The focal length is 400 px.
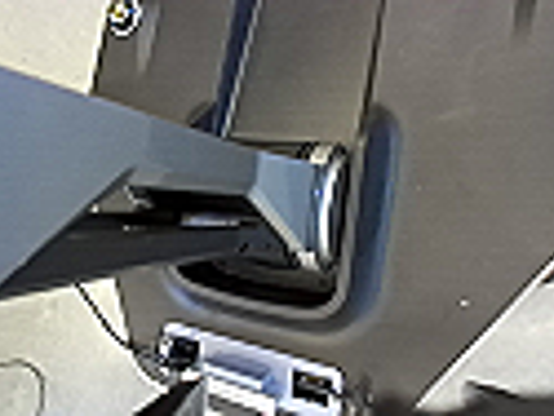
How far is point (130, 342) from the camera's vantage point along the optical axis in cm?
51.3

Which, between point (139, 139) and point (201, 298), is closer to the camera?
point (139, 139)

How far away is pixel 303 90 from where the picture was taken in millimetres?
476

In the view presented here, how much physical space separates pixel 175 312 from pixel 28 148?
0.389m

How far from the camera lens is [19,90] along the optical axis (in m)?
0.122

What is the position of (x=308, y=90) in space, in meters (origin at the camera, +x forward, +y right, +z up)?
(0.473, 0.037, 0.139)

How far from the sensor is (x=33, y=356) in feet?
3.483

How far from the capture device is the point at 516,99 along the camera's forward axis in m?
0.359

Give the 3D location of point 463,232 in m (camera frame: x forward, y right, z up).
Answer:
(0.356, 0.166, -0.022)

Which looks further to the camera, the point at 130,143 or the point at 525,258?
the point at 525,258

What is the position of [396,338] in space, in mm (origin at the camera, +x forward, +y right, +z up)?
(363, 109, -119)

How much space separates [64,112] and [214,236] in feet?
0.436

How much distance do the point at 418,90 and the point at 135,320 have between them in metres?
0.427

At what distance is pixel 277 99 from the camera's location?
490 mm

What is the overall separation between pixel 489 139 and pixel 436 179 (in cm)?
5.8

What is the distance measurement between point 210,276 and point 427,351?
0.250m

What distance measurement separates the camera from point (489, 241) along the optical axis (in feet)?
1.142

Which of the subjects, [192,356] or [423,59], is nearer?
[423,59]

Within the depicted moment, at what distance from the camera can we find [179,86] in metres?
0.519

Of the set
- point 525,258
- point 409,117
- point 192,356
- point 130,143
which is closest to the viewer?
point 130,143

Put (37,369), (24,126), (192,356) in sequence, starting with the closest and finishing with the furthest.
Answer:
(24,126) < (192,356) < (37,369)

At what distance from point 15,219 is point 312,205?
0.747 ft

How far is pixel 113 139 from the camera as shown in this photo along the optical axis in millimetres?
156
